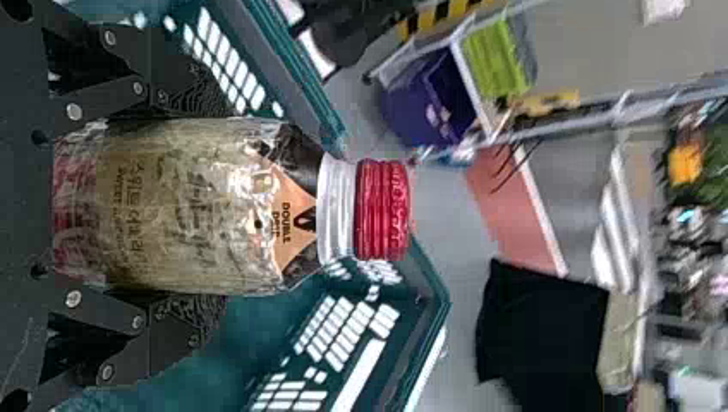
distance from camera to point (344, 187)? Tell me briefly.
The image puts point (344, 187) at a depth of 0.14 metres.
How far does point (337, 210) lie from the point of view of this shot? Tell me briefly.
Measured from the camera, point (337, 210) is 0.14 metres away.
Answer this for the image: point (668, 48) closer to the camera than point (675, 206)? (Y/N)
Y
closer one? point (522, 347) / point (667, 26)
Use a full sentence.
Out of point (522, 347) and point (667, 26), closest to the camera is point (667, 26).
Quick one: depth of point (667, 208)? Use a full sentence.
Relative to the camera, point (667, 208) sits at a depth of 3.72 metres.
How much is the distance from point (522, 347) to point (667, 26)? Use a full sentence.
Measured in 3D, the distance from point (522, 347) to point (667, 26) is 1.71 metres.
